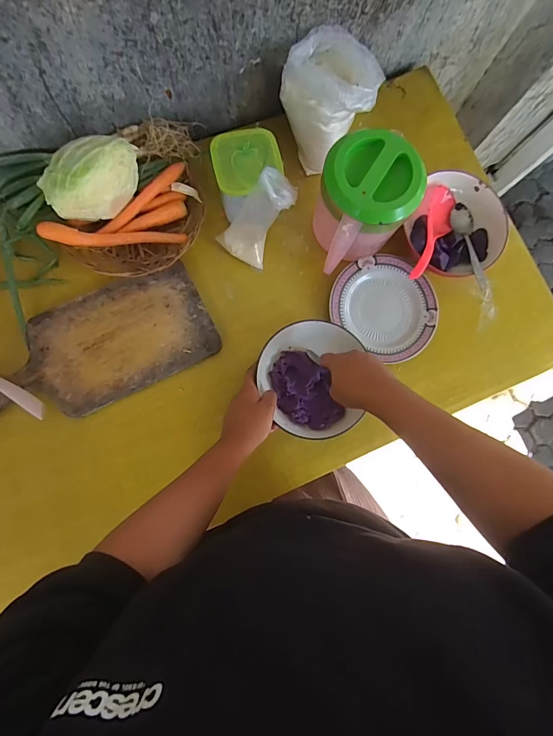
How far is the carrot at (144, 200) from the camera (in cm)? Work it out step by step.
Opposite edges: (103, 233), (183, 163)
Real size ≈ 16.4 cm
Apparent size = √((183 - 103)² + (233 - 163)²) = 106 px
Focal length ≈ 380 px
Depth = focal length · real size / apparent size = 380 · 16.4 / 106 = 58.8 cm
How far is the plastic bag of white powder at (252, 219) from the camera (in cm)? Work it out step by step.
Opposite edges: (288, 179), (234, 257)
Real size ≈ 14.2 cm
Apparent size = √((288 - 234)² + (257 - 179)²) = 95 px
Depth = focal length · real size / apparent size = 380 · 14.2 / 95 = 56.8 cm
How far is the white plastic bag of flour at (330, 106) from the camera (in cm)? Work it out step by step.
Opposite edges: (377, 61), (299, 160)
Real size ≈ 20.0 cm
Apparent size = √((377 - 299)² + (160 - 61)²) = 126 px
Depth = focal length · real size / apparent size = 380 · 20.0 / 126 = 60.3 cm
